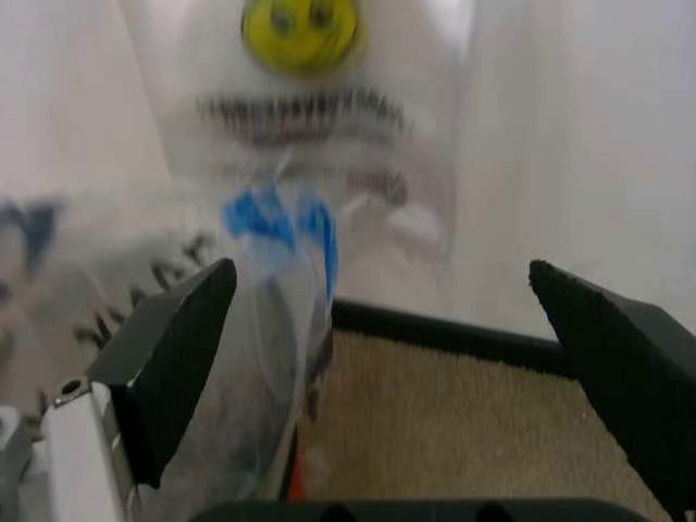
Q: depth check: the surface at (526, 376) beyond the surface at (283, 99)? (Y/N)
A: Y
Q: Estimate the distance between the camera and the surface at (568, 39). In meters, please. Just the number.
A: 0.312
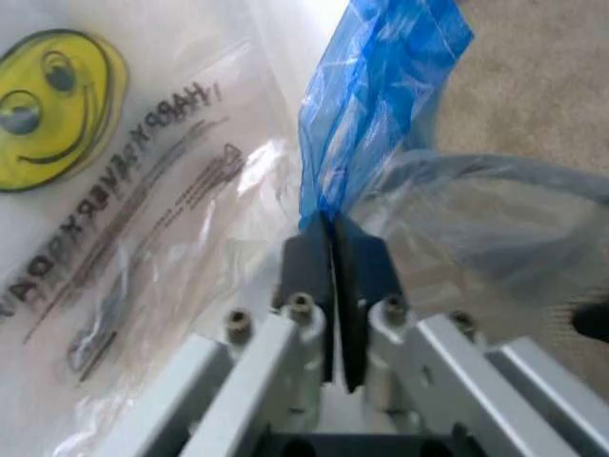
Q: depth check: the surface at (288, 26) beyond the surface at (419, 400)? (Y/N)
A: Y
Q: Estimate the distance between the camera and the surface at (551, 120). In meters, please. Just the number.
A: 0.526
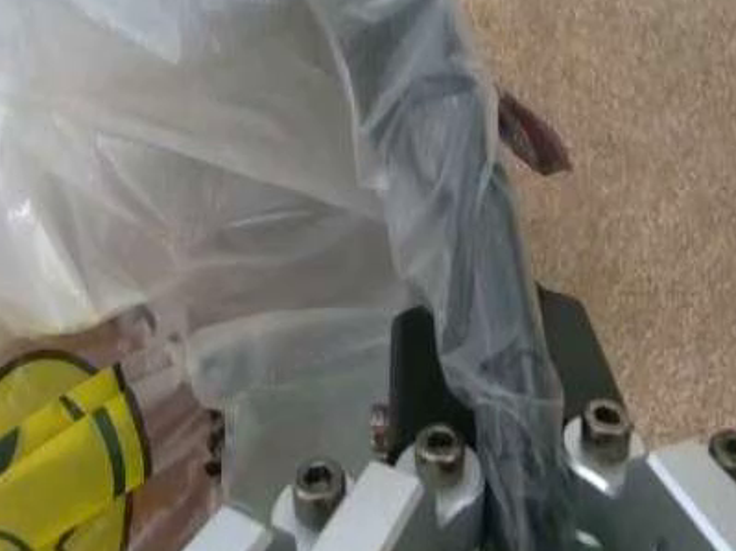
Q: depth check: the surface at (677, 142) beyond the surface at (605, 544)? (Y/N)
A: Y
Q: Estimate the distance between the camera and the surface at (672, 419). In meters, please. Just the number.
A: 0.323
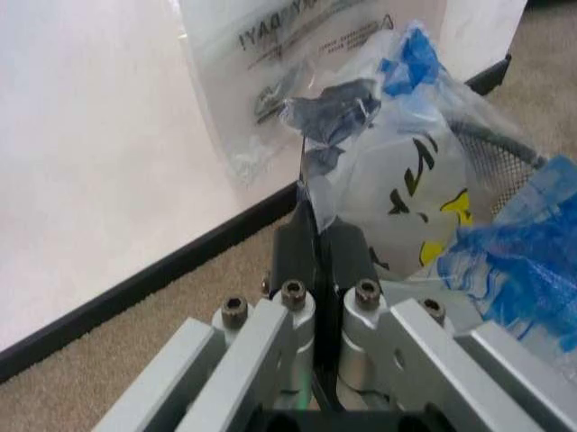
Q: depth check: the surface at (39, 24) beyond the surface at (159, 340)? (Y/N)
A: N
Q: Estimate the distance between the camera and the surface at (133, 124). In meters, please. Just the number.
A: 0.352
